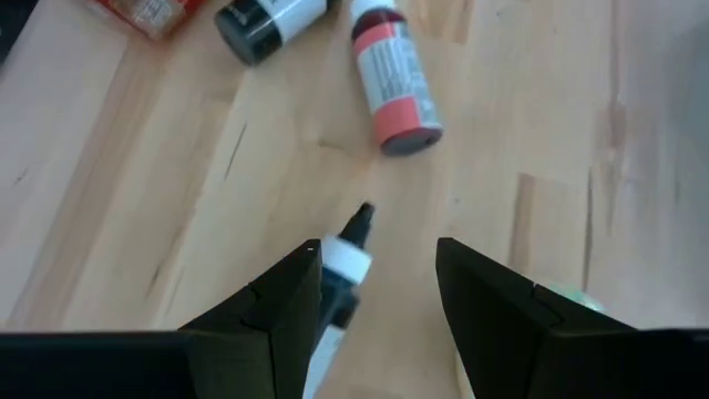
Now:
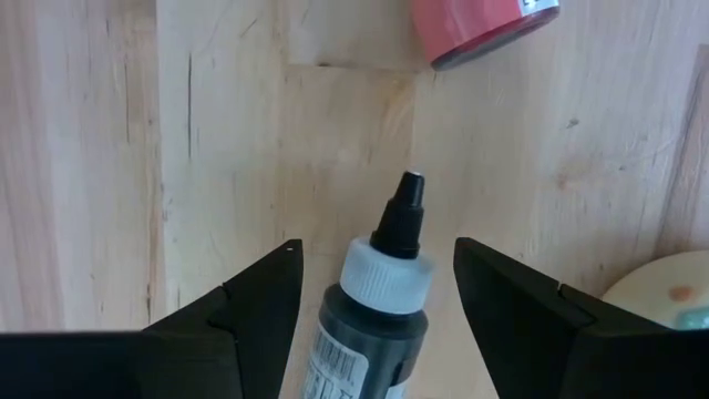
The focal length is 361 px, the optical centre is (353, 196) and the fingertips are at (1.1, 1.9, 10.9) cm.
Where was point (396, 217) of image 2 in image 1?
[355, 224]
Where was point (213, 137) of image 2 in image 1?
[244, 171]
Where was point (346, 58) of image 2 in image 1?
[336, 143]
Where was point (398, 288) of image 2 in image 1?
[352, 260]
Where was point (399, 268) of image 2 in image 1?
[354, 251]
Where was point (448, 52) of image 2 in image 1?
[385, 141]
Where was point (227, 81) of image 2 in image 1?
[263, 142]
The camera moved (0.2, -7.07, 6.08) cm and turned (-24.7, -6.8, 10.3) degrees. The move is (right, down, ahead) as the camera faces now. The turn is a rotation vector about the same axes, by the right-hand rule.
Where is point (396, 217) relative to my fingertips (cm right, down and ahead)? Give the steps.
Same point in image 1: (355, 224)
Lens distortion: small
Corrected for the turn = (355, 224) rotated by (24.7, 6.8, -10.3) degrees = (391, 58)
Shift in y = 58 − 217 = -159 px
Pixels from centre = 58 − 196 = -138 px
Depth = (focal length × move down − pixels from centre × move ahead) / shift = (361 × (-7.07) − (-138) × 6.08) / (-159) = (-2552.27 − (-839.04)) / (-159) = -1713.23 / (-159) = 10.8 cm
Right of the camera = (x − centre x) × depth / focal length = (396 − 353) × 10.8 / 361 = 1.3 cm
Down from the camera = (y − centre y) × depth / focal length = (217 − 196) × 10.8 / 361 = 0.6 cm
Offset = (right, down, depth) − fingertips = (1.3, 0.6, 10.8) − (1.1, 1.9, 10.9) = (0.2, -1.3, -0.1) cm
Is that point where the fingertips would close? maybe
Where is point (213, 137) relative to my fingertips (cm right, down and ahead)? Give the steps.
Same point in image 1: (244, 171)
Lens distortion: small
Corrected for the turn = (244, 171) rotated by (24.7, 6.8, -10.3) degrees = (262, 22)
Shift in y = 22 − 137 = -115 px
Pixels from centre = 22 − 196 = -174 px
Depth = (focal length × move down − pixels from centre × move ahead) / shift = (361 × (-7.07) − (-174) × 6.08) / (-115) = (-2552.27 − (-1057.92)) / (-115) = -1494.35 / (-115) = 13.0 cm
Right of the camera = (x − centre x) × depth / focal length = (213 − 353) × 13.0 / 361 = -5.0 cm
Down from the camera = (y − centre y) × depth / focal length = (137 − 196) × 13.0 / 361 = -2.1 cm
Offset = (right, down, depth) − fingertips = (-5.0, -2.1, 13.0) − (1.1, 1.9, 10.9) = (-6.1, -4.0, 2.1) cm
Is that point where the fingertips would close? no
